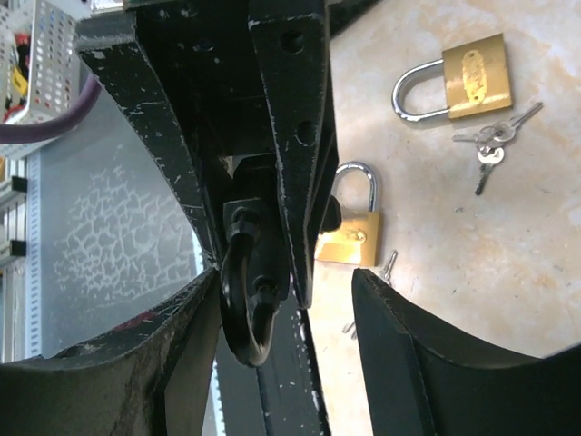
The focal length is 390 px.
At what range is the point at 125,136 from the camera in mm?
588

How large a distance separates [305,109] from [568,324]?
27.5 centimetres

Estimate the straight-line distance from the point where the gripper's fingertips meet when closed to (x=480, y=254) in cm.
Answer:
23.2

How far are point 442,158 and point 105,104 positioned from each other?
0.530 m

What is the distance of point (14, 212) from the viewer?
2.395 feet

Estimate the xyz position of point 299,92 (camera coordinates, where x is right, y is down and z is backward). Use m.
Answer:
(0.003, -0.040, -0.125)

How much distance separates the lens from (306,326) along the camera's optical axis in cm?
39.2

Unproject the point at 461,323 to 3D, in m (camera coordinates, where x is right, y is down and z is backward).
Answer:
(0.141, 0.087, -0.318)

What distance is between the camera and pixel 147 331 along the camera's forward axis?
0.279 feet

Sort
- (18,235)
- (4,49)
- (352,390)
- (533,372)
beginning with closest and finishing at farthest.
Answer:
1. (533,372)
2. (352,390)
3. (18,235)
4. (4,49)

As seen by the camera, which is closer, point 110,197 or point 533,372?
point 533,372

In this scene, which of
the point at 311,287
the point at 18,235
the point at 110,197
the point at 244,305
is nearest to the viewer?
the point at 244,305

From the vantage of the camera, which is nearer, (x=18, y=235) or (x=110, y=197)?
(x=110, y=197)

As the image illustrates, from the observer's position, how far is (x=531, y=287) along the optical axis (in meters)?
0.296

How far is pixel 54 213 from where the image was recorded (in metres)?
0.656

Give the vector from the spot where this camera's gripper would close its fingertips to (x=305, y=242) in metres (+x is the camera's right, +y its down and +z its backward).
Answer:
(0.006, -0.011, -0.010)

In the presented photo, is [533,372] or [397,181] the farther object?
[397,181]

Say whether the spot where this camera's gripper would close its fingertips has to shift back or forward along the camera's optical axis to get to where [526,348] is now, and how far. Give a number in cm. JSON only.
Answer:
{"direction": "forward", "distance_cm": 14.3}

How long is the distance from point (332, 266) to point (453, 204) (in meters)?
0.127

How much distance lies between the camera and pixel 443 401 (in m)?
0.063

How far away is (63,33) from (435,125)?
65.1 cm

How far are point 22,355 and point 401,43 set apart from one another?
0.720 meters

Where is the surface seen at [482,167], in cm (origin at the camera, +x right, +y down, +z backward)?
(16.3, -4.3, -32.8)

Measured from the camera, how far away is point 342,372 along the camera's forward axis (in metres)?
0.364

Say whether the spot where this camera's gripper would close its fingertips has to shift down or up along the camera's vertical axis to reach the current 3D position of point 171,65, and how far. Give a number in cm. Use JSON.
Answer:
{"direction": "up", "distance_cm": 7.3}

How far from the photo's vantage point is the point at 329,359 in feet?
1.226

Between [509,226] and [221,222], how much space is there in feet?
0.828
